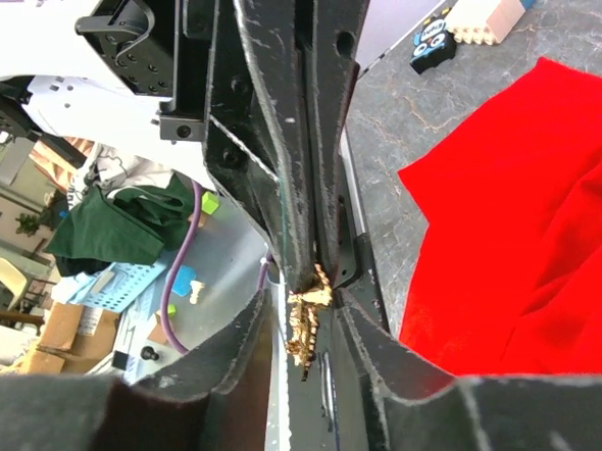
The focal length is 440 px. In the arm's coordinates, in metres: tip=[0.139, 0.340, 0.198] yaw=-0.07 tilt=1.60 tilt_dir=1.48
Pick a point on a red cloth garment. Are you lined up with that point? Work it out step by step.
Red cloth garment: pixel (577, 188)
Spot straight below the gripper: (527, 427)
Gap right in the picture: about 0.082 m
Gap up in the picture: about 0.116 m
Picture right, in the arm's axes = (cos(yaw), sin(yaw)) = (cos(-0.07), sin(-0.07)) = (0.998, -0.070)
Picture up, in the arm's axes = (-sin(yaw), cos(yaw)) = (0.070, 0.998)
Move = gap right * picture right + gap up * picture up = 0.082 * (0.998, -0.070) + 0.116 * (0.070, 0.998) = (0.090, 0.110) m
New position = tip + move = (0.139, 0.340) + (0.090, 0.110) = (0.229, 0.450) m
Distance to move = sqrt(0.090^2 + 0.110^2) = 0.142 m
Lined up (within 0.02 m)? 0.142 >= 0.02, so no
